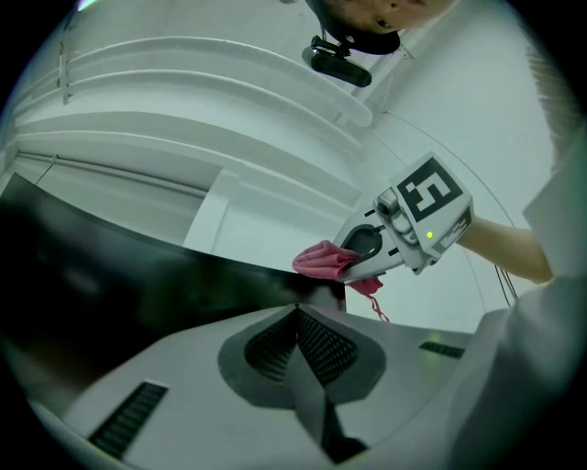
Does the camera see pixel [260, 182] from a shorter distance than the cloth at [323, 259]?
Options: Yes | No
No
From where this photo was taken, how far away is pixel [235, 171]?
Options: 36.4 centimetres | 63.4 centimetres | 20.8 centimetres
63.4 centimetres
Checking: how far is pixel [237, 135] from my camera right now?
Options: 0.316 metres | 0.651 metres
0.651 metres
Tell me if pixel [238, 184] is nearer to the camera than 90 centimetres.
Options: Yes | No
Yes
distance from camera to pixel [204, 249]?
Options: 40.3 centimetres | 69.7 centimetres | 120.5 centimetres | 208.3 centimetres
40.3 centimetres
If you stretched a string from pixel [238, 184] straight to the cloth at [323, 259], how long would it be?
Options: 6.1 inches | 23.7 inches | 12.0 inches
23.7 inches
